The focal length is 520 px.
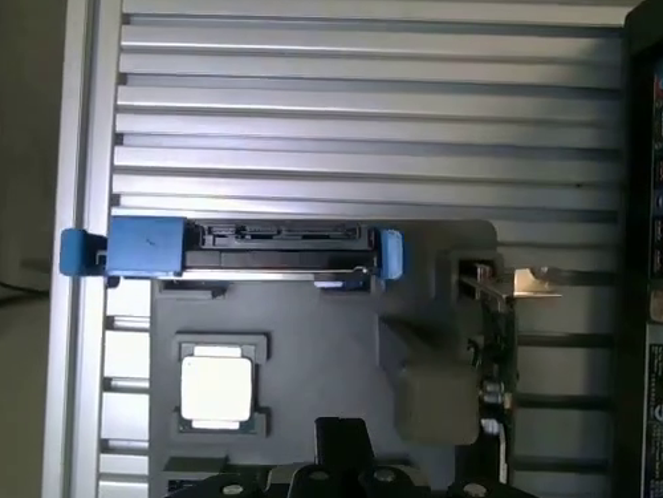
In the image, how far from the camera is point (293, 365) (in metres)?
0.328

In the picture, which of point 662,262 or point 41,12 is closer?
point 662,262

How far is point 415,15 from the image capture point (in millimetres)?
341

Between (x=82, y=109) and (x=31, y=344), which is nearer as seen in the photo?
(x=82, y=109)

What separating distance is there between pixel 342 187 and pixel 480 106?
104 mm

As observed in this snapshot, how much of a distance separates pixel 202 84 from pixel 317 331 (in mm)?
178

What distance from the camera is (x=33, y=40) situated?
1.160 m

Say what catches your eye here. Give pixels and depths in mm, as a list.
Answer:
- gpu (499, 344): 272 mm

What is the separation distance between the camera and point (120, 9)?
33.5 centimetres

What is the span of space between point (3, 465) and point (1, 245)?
1.654ft

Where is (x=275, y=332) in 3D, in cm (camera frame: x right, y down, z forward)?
(-3.6, 5.2, 32.8)

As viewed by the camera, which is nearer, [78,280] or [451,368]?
[451,368]

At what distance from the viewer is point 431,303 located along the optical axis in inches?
13.08

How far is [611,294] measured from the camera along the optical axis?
344mm

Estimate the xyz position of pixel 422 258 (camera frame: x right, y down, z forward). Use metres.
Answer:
(0.057, 0.006, 0.333)

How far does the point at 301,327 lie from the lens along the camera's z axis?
32.9 cm

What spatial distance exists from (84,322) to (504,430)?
0.848ft

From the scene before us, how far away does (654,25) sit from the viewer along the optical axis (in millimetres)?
305
